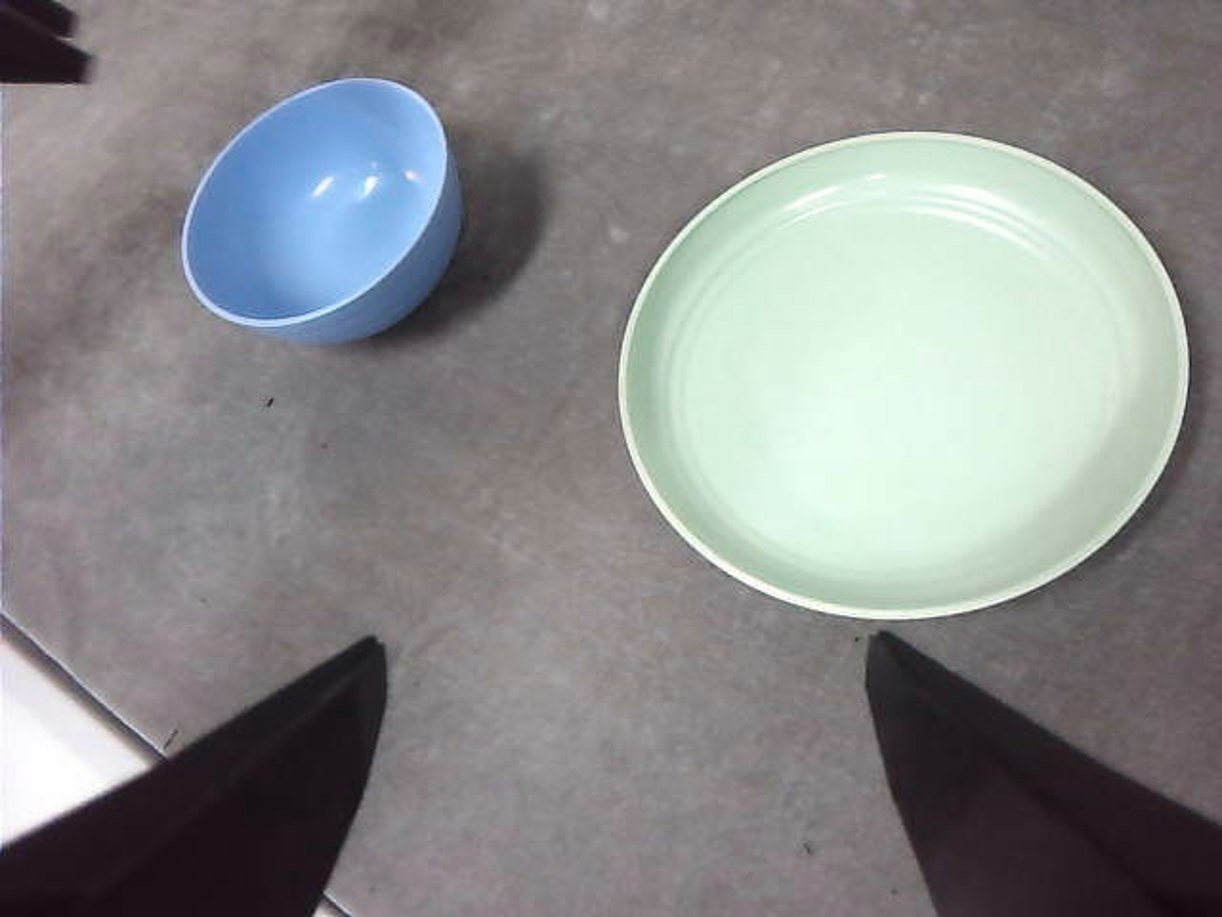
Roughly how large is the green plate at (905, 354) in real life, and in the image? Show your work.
Actual size ~ 20.0 cm
Edge pixels: (621, 376), (1186, 376)
Apparent size = 1186 - 621 = 565 px
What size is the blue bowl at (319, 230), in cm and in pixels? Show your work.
Actual size ~ 13.1 cm
Edge pixels: (184, 263), (454, 173)
Apparent size = sqrt((454 - 184)**2 + (263 - 173)**2) = 285 px
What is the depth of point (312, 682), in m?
0.106
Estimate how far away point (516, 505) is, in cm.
36.6
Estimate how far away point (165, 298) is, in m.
0.473
